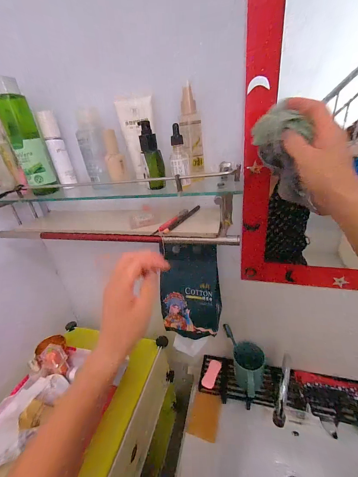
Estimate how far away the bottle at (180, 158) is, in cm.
38.7
